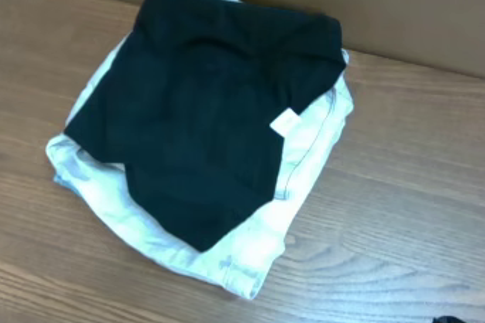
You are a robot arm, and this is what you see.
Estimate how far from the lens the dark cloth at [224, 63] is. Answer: 479 mm.
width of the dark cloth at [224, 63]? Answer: 198 mm.
